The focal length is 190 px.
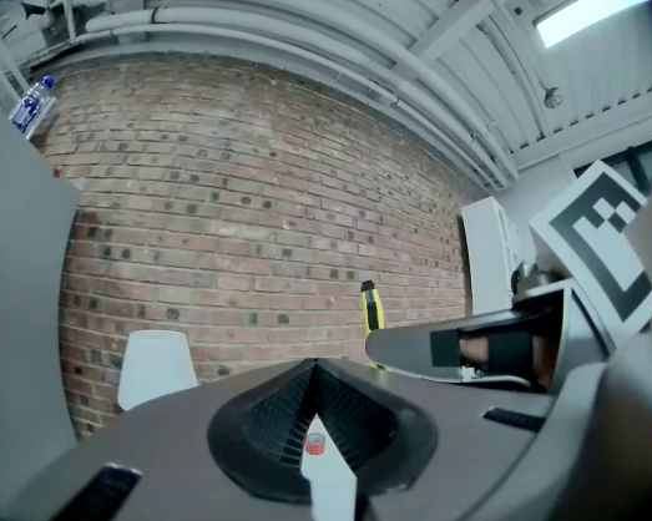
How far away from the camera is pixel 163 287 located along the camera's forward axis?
1.529 feet

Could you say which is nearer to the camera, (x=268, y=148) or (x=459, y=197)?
(x=268, y=148)

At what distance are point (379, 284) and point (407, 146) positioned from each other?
1.068 metres

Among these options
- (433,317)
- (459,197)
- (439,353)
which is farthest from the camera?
(459,197)

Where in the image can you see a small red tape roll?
(313, 445)

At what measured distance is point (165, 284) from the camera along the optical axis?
46.9 cm

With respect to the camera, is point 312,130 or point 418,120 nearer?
point 312,130

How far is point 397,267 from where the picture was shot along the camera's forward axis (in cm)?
91.9

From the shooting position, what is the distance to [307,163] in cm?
78.3

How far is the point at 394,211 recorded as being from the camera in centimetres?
98.4

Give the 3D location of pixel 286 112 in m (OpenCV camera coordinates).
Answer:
(-0.186, -0.738, 0.785)

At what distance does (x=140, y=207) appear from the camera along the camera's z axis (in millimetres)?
455

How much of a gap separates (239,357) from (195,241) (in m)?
0.413

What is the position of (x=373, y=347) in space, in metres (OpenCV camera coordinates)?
(0.033, 0.060, 0.122)

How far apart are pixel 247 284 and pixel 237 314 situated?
4.13 inches

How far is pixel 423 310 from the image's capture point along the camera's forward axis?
3.162ft

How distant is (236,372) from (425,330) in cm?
64.2

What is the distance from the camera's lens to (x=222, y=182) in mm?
603
